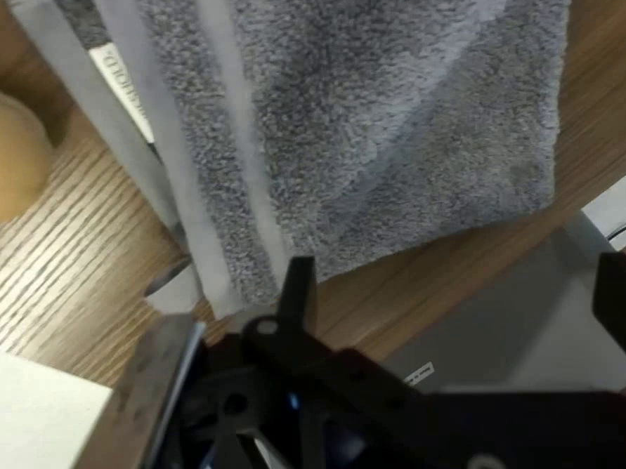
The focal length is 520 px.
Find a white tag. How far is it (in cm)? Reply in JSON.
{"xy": [107, 57], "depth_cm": 18.7}
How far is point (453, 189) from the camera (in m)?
0.25
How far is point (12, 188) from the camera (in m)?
0.18
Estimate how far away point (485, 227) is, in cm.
27.8
